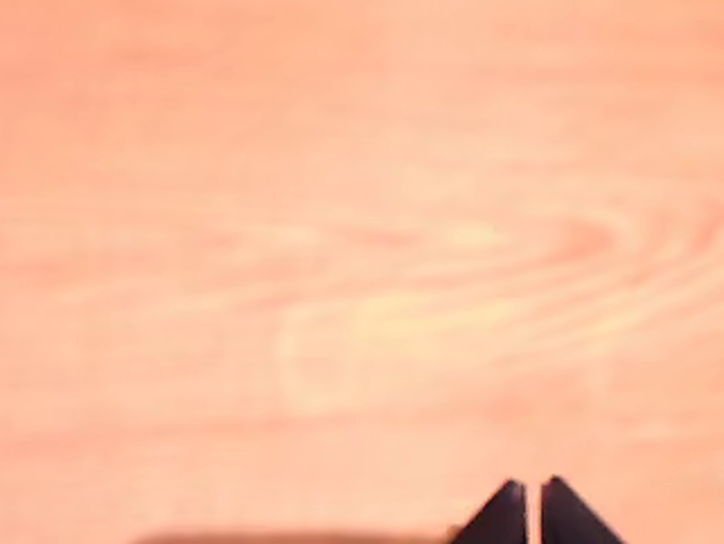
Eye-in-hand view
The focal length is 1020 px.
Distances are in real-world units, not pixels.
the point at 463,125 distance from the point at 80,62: 10 centimeters
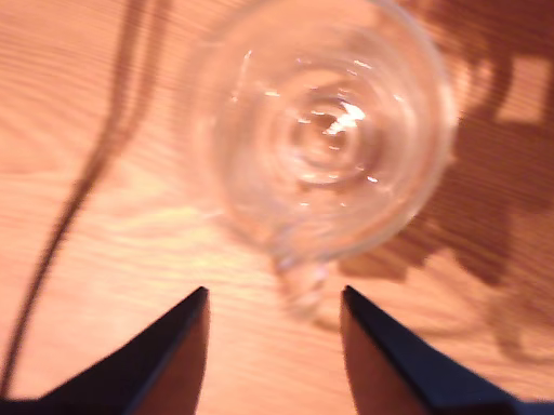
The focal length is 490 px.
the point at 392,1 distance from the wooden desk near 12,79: 18 centimeters
